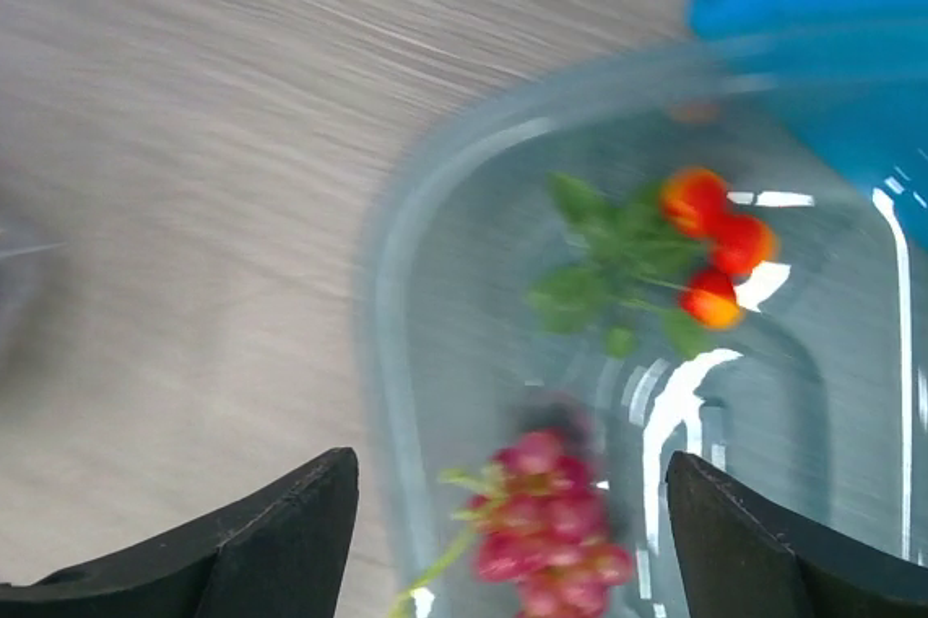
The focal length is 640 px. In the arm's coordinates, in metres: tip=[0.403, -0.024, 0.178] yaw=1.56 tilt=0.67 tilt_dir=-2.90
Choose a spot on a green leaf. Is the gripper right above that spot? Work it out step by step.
Green leaf: pixel (686, 334)
Going straight down, the gripper lands at: (578, 353)
Gap right in the picture ~ 0.049 m
Gap up in the picture ~ 0.011 m
Picture right, in the arm's axes = (cos(yaw), sin(yaw)) = (cos(1.56), sin(1.56)) = (0.011, 1.000)
Picture up, in the arm's axes = (-sin(yaw), cos(yaw)) = (-1.000, 0.011)
Move = gap right * picture right + gap up * picture up = 0.049 * (0.011, 1.000) + 0.011 * (-1.000, 0.011) = (-0.010, 0.049) m
New position = tip + move = (0.403, -0.024) + (-0.010, 0.049) = (0.393, 0.025) m
Length of the move = sqrt((-0.010)**2 + 0.049**2) = 0.050 m
Lined up (within 0.02 m)? 0.050 >= 0.02, so no
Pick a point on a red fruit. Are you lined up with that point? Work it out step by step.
Red fruit: pixel (743, 236)
Going straight down, the gripper lands at: (578, 353)
Gap right in the picture ~ 0.066 m
Gap up in the picture ~ 0.054 m
Picture right, in the arm's axes = (cos(yaw), sin(yaw)) = (cos(1.56), sin(1.56)) = (0.011, 1.000)
Picture up, in the arm's axes = (-sin(yaw), cos(yaw)) = (-1.000, 0.011)
Move = gap right * picture right + gap up * picture up = 0.066 * (0.011, 1.000) + 0.054 * (-1.000, 0.011) = (-0.053, 0.067) m
New position = tip + move = (0.403, -0.024) + (-0.053, 0.067) = (0.350, 0.043) m
Length of the move = sqrt((-0.053)**2 + 0.067**2) = 0.085 m
Lined up (within 0.02 m)? 0.085 >= 0.02, so no
